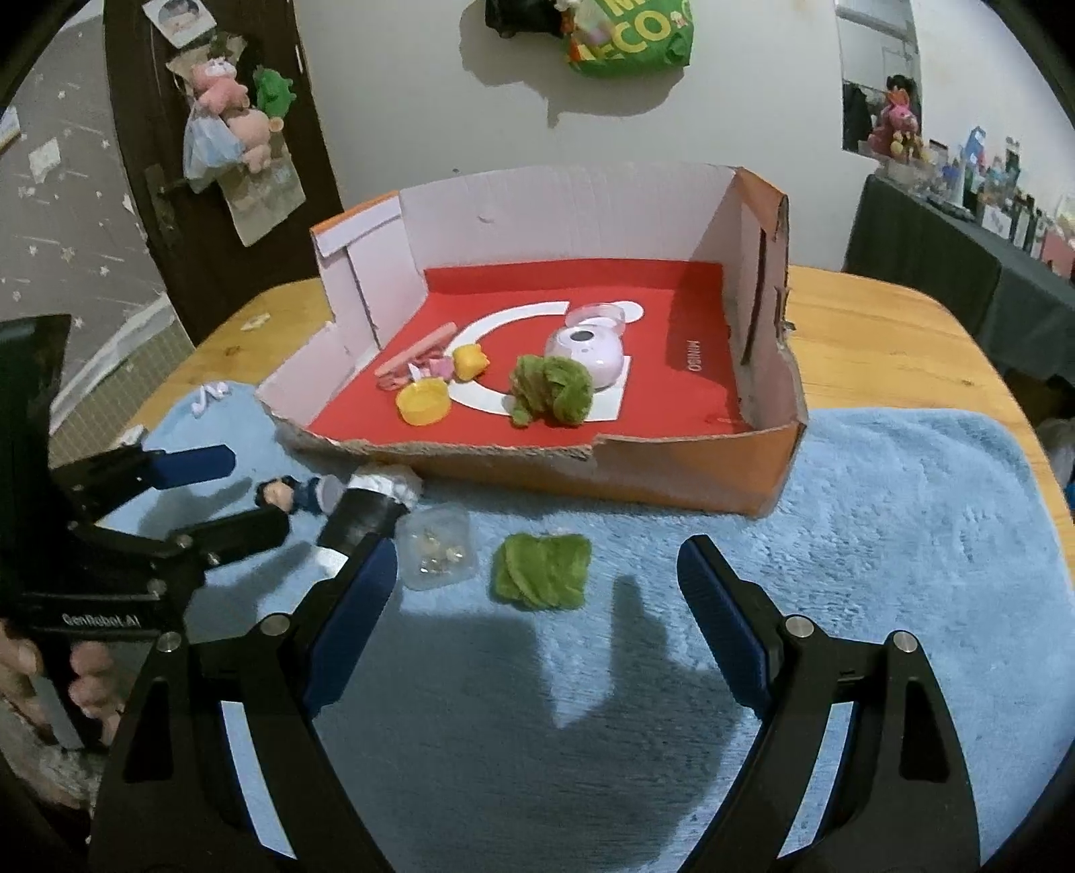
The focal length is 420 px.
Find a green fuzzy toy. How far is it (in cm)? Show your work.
Position in the image: (557, 386)
Edge pixels: (511, 391), (593, 389)
Span in the image = √((593 − 511)² + (391 − 389)²) = 82 px
Physical span ≈ 4.1 cm
Depth = focal length × physical span / span in the image = 420 × 4.1 / 82 = 21.0 cm
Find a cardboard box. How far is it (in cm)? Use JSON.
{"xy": [703, 416], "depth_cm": 19.6}
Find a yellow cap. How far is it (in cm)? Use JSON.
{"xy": [423, 401], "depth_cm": 22.7}
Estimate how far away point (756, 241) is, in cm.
19.5
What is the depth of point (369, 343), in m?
0.308
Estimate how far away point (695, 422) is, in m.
0.193
